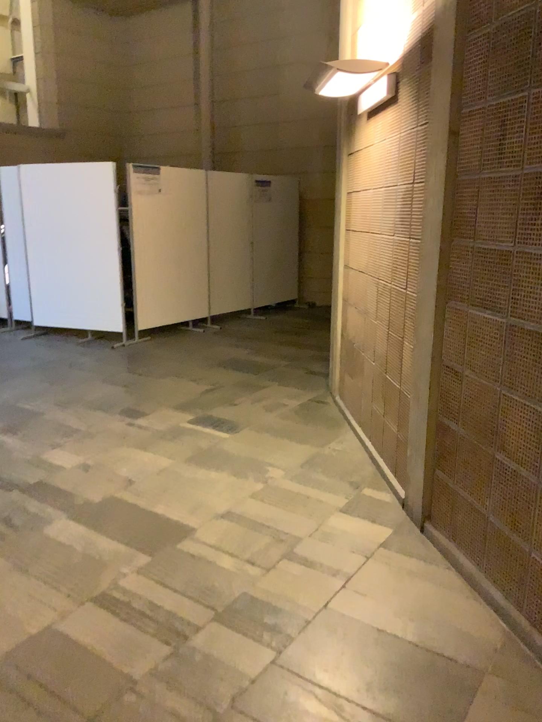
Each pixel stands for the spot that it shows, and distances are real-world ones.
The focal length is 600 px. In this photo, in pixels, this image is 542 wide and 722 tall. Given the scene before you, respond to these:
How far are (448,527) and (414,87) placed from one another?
1.95 metres

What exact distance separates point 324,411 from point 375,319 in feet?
3.99

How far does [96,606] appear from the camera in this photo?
2258mm

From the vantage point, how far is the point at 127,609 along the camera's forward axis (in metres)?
2.24

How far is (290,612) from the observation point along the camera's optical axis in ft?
7.34

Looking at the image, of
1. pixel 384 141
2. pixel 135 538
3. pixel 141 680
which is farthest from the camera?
pixel 384 141

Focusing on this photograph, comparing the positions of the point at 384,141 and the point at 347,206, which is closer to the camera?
the point at 384,141

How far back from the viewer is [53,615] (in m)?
2.21

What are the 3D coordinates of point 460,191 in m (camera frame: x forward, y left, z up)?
(2.34, -0.74, 0.63)

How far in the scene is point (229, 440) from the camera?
3887 millimetres

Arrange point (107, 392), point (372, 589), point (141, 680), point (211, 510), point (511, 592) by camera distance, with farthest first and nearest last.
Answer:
point (107, 392)
point (211, 510)
point (372, 589)
point (511, 592)
point (141, 680)

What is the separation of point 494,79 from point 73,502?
8.69ft

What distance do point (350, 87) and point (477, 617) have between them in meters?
2.60

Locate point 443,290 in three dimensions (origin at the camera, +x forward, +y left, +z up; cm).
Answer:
(252, -73, 26)

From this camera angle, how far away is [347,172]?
4012 mm

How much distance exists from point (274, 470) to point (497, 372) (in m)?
1.62

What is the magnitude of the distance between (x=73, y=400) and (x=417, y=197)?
10.3 ft

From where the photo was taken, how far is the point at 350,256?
155 inches

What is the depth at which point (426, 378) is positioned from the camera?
2676 mm

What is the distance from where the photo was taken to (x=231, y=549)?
8.66 feet

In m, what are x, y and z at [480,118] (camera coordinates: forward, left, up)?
(2.18, -0.76, 0.85)

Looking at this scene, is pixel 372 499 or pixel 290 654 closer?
pixel 290 654

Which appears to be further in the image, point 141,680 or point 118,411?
point 118,411
